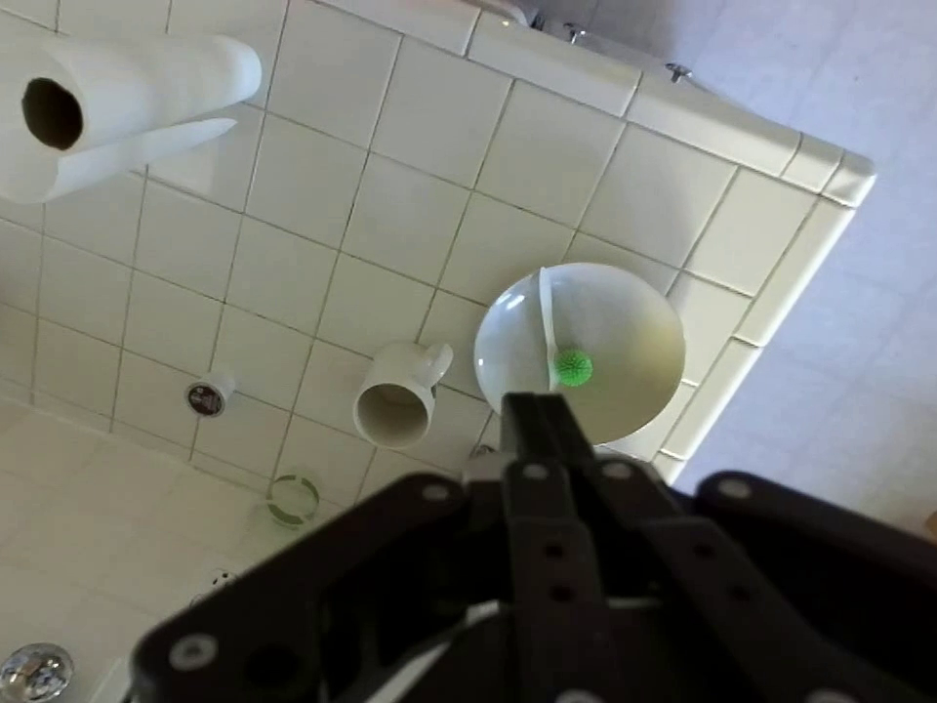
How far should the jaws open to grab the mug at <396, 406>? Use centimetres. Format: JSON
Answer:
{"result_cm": 7.8}
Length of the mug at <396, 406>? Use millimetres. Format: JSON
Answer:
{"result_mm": 117}
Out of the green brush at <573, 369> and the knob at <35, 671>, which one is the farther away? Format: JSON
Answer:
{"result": "green brush"}
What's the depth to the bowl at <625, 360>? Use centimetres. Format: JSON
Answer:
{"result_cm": 75.7}
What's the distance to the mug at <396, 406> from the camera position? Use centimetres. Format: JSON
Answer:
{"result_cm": 77.7}
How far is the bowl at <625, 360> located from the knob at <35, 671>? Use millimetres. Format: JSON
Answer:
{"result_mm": 600}
